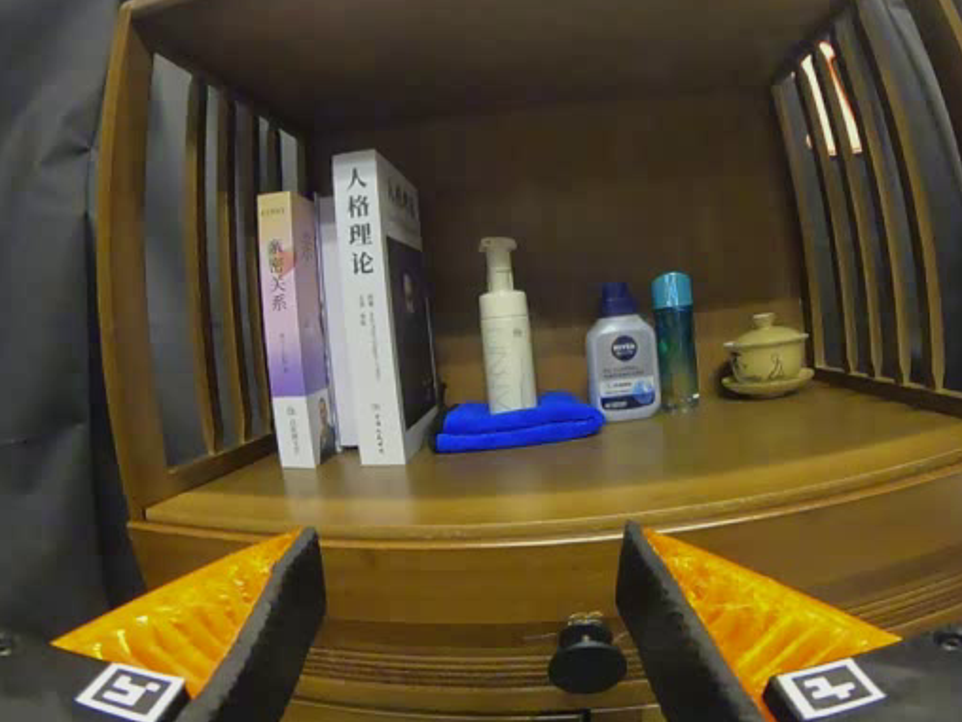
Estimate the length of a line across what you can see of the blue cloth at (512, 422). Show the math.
Real size ≈ 12.7 cm
Edges: (442, 431), (600, 412)
Size in the image = sqrt((600 - 442)^2 + (431 - 412)^2) = 159 px
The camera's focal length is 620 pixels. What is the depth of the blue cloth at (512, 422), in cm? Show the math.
Distance from the camera = focal length * real size / size in the image = 620 * 12.7 / 159 = 49.5 cm
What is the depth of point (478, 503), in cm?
34.2
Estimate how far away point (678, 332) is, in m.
0.541
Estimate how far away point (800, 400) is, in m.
0.510
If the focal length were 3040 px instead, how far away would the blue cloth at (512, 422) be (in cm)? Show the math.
Distance from the camera = focal length * real size / size in the image = 3040 * 12.7 / 159 = 242.8 cm
